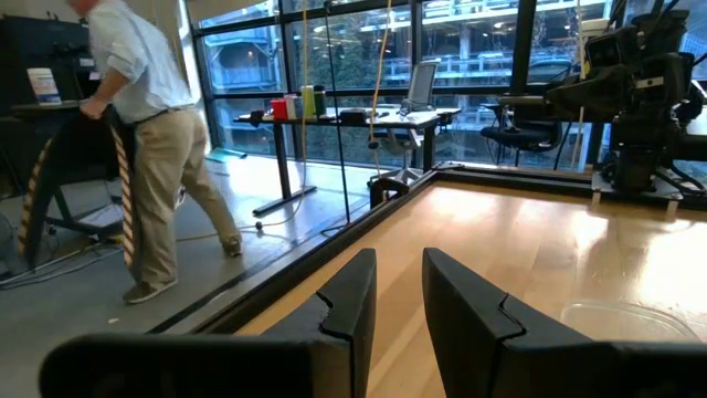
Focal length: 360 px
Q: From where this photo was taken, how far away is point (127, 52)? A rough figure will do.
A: 1.3 m
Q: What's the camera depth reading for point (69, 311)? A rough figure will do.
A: 1.5 m
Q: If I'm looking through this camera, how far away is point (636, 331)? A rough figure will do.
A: 0.3 m
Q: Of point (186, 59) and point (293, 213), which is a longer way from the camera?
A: point (186, 59)
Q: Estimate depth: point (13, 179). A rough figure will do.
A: 2.7 m
